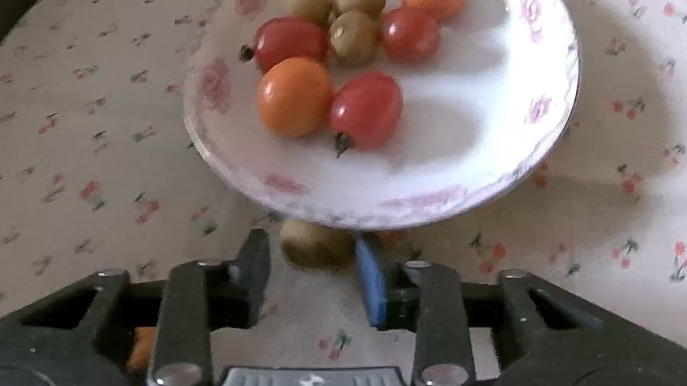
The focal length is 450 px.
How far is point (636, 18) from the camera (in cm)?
21.0
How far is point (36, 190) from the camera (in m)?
0.232
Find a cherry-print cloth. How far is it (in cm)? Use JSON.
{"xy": [69, 168], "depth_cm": 23.5}
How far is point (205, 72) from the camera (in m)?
0.214
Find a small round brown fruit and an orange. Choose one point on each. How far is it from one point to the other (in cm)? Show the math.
Small round brown fruit: pixel (355, 34), depth: about 20.6 cm
Orange: pixel (294, 94), depth: about 19.0 cm
Difference in the image plane: about 4.1 cm
Depth difference = 20.6 - 19.0 = 1.6 cm
Distance = sqrt(difference in the image plane^2 + depth difference^2) = sqrt(4.1^2 + 1.6^2) = 4.4 cm
